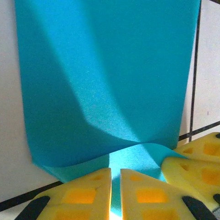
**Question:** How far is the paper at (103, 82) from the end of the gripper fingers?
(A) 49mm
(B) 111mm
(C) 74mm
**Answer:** A

